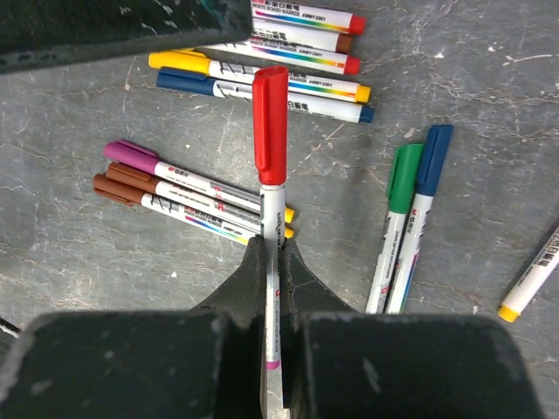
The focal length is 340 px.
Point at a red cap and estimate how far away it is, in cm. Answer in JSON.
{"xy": [271, 82], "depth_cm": 11.2}
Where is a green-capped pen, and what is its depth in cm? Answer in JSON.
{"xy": [408, 154], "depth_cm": 19.5}
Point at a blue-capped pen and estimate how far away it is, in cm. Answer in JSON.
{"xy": [439, 135], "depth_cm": 18.9}
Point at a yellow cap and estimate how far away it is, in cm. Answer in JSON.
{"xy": [507, 314], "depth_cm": 20.0}
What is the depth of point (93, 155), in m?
0.252
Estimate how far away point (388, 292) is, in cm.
21.9
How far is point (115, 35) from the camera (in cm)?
7.9
